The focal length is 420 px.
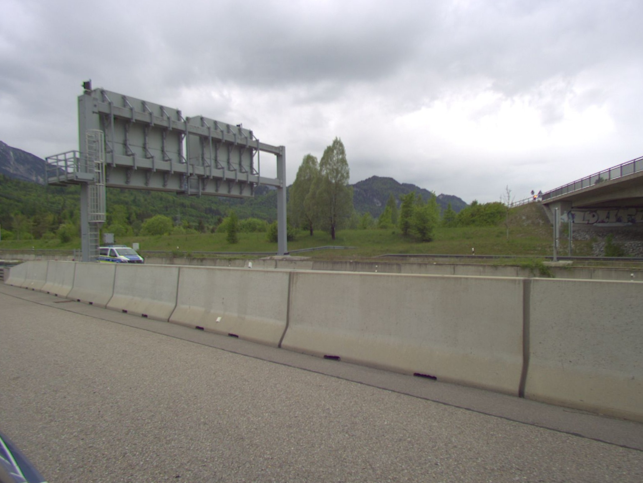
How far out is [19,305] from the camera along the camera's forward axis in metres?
12.3

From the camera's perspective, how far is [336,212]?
59559 mm

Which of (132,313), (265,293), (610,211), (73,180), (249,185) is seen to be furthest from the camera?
(610,211)

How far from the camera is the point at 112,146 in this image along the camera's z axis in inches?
897

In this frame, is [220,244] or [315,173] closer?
[315,173]

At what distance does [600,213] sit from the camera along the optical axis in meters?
54.9

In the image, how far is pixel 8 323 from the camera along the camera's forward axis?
8.92 meters

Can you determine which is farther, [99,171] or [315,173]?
[315,173]

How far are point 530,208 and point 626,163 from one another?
26.1 metres

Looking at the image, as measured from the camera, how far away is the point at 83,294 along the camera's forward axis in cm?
1275

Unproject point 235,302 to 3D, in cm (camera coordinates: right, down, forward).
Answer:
(-152, 104, 741)

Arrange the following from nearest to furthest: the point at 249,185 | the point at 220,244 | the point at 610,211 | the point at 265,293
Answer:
the point at 265,293 < the point at 249,185 < the point at 610,211 < the point at 220,244

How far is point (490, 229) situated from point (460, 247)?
48.8ft

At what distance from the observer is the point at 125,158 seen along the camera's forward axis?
2266cm

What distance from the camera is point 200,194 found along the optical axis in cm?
2726

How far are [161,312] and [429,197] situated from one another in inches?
2569

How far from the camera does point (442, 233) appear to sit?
60.9 m

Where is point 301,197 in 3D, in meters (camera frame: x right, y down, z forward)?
(-3.22, -6.77, 66.66)

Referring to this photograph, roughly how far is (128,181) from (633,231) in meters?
56.0

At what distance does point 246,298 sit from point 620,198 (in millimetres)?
49971

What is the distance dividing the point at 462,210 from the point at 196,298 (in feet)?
218

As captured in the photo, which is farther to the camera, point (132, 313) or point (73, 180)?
point (73, 180)

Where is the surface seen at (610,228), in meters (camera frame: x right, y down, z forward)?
(37.48, -1.59, 52.70)
